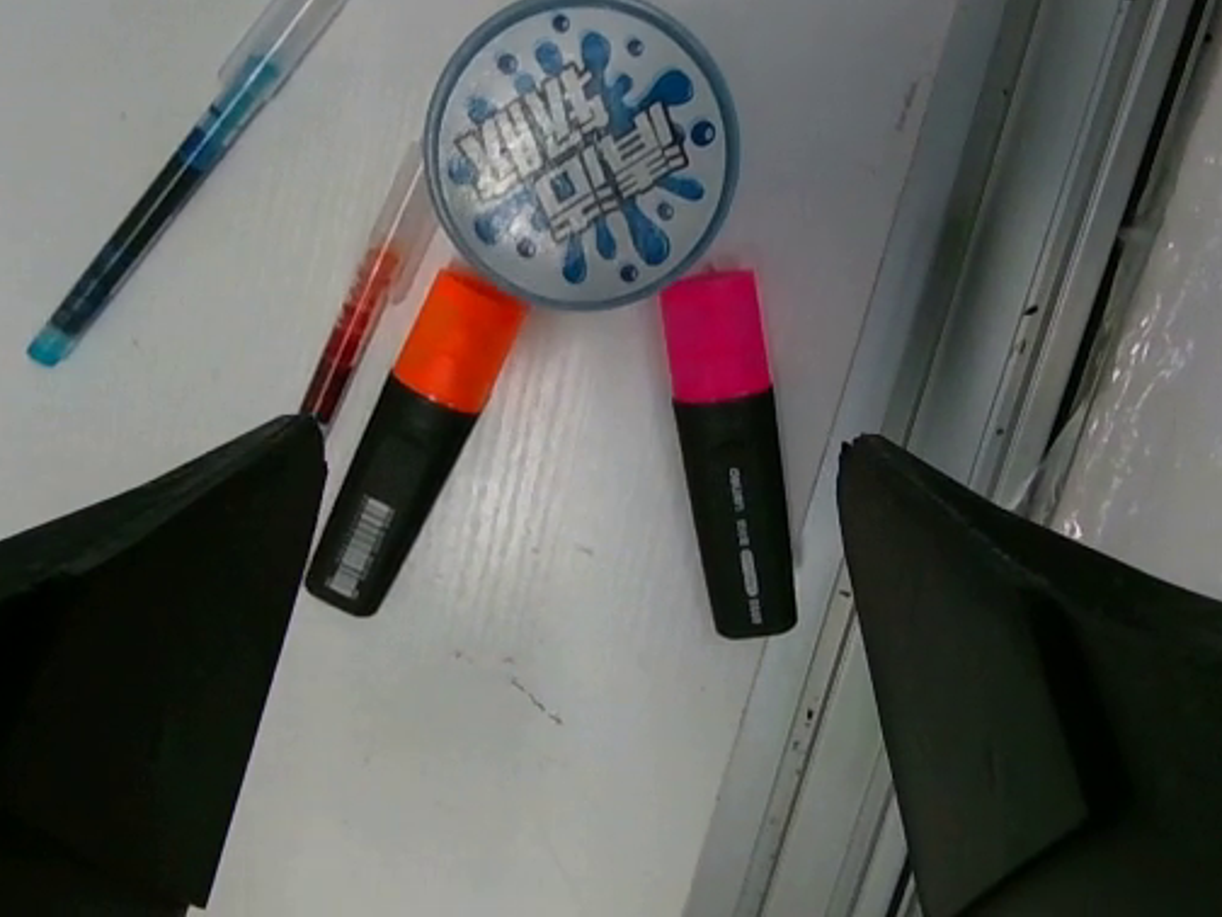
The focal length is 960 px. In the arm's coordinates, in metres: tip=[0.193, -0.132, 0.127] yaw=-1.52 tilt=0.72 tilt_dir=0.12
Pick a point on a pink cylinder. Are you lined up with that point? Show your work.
Pink cylinder: pixel (714, 323)
Going straight down, the gripper lands at: (623, 335)
Gap right in the image ≈ 0.024 m
Gap up in the image ≈ 0.006 m
Image right, in the arm's axes = (cos(yaw), sin(yaw)) = (cos(-1.52), sin(-1.52)) = (0.051, -0.999)
Image up, in the arm's axes = (-sin(yaw), cos(yaw)) = (0.999, 0.051)
Move = gap right · image right + gap up · image up = 0.024 · (0.051, -0.999) + 0.006 · (0.999, 0.051) = (0.007, -0.024) m
Target = tip + move = (0.193, -0.132) + (0.007, -0.024) = (0.200, -0.156) m
Distance to move = √(0.007² + (-0.024)²) = 0.025 m
Lined up (within 0.02 m)? 0.025 ≥ 0.02, so no
